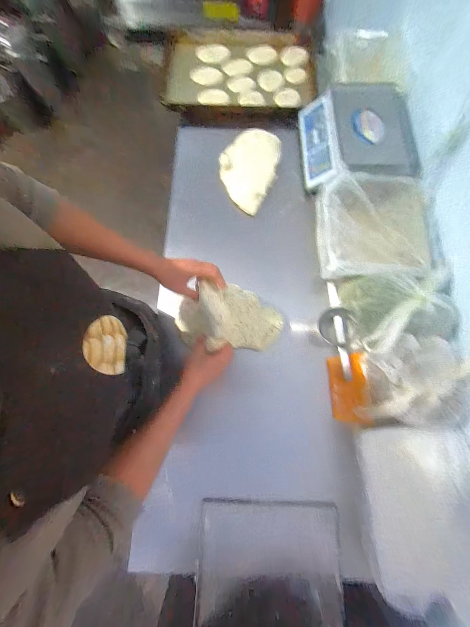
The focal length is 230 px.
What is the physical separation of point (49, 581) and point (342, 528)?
0.712 metres

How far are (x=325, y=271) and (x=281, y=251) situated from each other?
0.232 m

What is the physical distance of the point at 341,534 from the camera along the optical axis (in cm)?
63.6

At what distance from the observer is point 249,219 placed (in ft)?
2.839

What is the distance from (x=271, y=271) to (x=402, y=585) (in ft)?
2.919

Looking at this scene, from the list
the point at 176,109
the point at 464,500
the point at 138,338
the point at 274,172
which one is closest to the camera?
the point at 138,338

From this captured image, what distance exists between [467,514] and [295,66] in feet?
5.141

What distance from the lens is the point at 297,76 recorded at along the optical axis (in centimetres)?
96.7

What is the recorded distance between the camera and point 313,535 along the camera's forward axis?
0.657 meters

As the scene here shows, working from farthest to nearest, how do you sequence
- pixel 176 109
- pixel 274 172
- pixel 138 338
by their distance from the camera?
pixel 176 109, pixel 274 172, pixel 138 338

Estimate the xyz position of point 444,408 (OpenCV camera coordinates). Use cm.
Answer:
(50.2, 22.7, 55.8)

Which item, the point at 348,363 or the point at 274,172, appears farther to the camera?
the point at 274,172

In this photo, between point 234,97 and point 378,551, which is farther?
point 234,97

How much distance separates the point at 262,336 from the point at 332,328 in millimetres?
222

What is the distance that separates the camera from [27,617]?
0.686 feet

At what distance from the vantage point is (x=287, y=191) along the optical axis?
32.85 inches

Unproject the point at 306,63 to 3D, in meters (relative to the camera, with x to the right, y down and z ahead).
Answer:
(0.291, -1.019, 0.952)

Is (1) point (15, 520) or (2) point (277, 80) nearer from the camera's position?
(1) point (15, 520)

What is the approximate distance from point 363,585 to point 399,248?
2.884 feet

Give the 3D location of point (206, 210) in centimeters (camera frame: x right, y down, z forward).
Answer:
(-10.6, -38.2, 86.5)

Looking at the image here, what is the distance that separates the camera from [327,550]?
63.0 cm

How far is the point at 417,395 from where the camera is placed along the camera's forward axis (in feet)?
1.790

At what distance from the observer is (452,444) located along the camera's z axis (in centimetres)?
55.8
